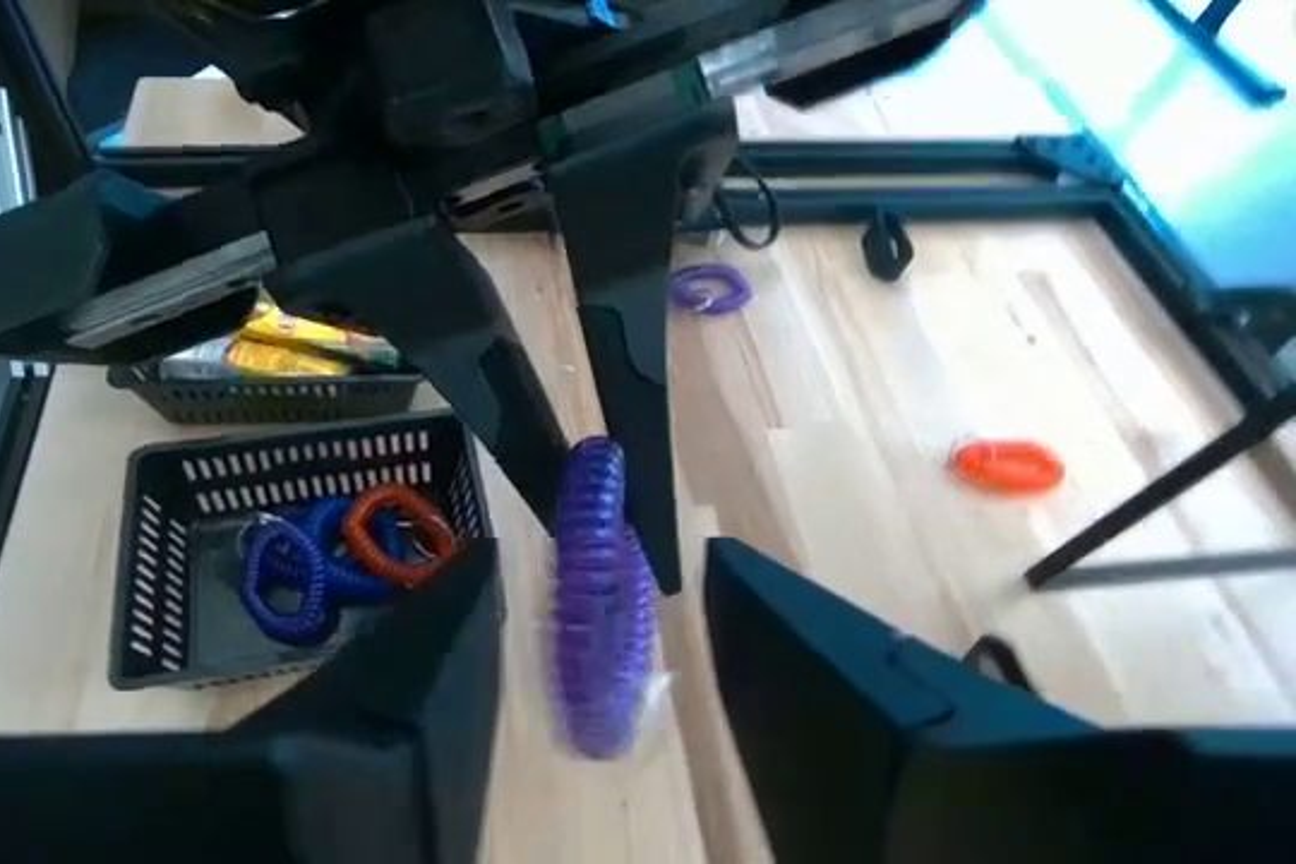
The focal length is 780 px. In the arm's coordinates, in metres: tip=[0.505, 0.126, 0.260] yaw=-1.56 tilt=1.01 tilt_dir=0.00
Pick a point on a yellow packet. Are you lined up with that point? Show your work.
Yellow packet: at (253, 358)
Where the gripper would land, going straight down: (612, 594)
Gap right in the picture ≈ -0.163 m
Gap up in the picture ≈ 0.233 m
Picture right, in the arm's axes = (cos(yaw), sin(yaw)) = (cos(-1.56), sin(-1.56)) = (0.011, -1.000)
Picture up, in the arm's axes = (-sin(yaw), cos(yaw)) = (1.000, 0.011)
Move = gap right × picture right + gap up × picture up = -0.163 × (0.011, -1.000) + 0.233 × (1.000, 0.011) = (0.231, 0.166) m
Target = tip + move = (0.505, 0.126) + (0.231, 0.166) = (0.736, 0.292) m
Distance to move = √(0.231² + 0.166²) = 0.284 m
Lined up (within 0.02 m)? 0.284 ≥ 0.02, so no
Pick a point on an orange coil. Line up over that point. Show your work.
Orange coil: at (397, 495)
Where the gripper would land, going straight down: (612, 594)
Gap right in the picture ≈ -0.079 m
Gap up in the picture ≈ 0.158 m
Picture right, in the arm's axes = (cos(yaw), sin(yaw)) = (cos(-1.56), sin(-1.56)) = (0.011, -1.000)
Picture up, in the arm's axes = (-sin(yaw), cos(yaw)) = (1.000, 0.011)
Move = gap right × picture right + gap up × picture up = -0.079 × (0.011, -1.000) + 0.158 × (1.000, 0.011) = (0.157, 0.081) m
Target = tip + move = (0.505, 0.126) + (0.157, 0.081) = (0.662, 0.207) m
Distance to move = √(0.157² + 0.081²) = 0.177 m
Lined up before moving (within 0.02 m)? 0.177 ≥ 0.02, so no
